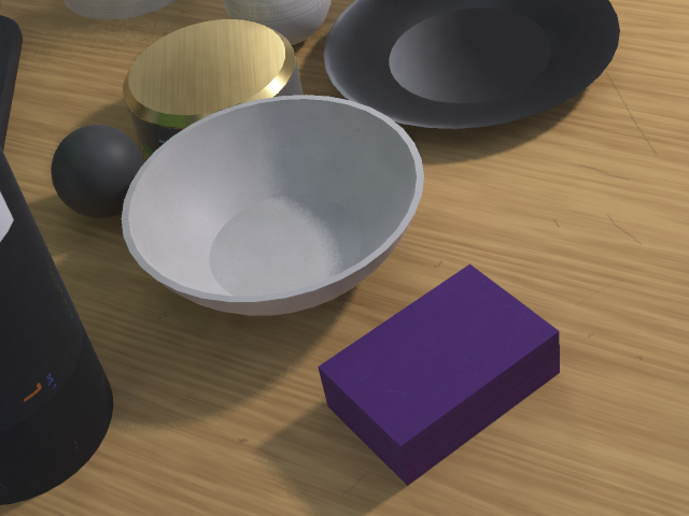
Estimate the camera's range to the bowl at (273, 203). (in inches)
19.7 in.

Check whether the distance from the camera to the block at (440, 372) exceeds 20 in. Yes or no?
No.

What distance separates the can at (206, 75) from the camera, in inches?
20.6 in.

How far does the plate at (468, 57) sit from the block at (440, 372), in inches?
8.6 in.

